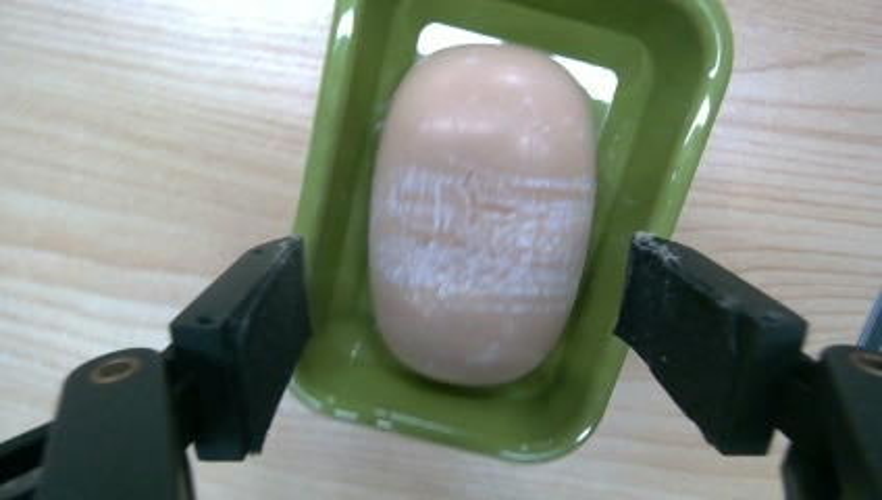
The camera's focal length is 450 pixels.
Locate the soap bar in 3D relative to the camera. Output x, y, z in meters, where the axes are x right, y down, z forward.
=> (0.008, -0.012, 0.092)
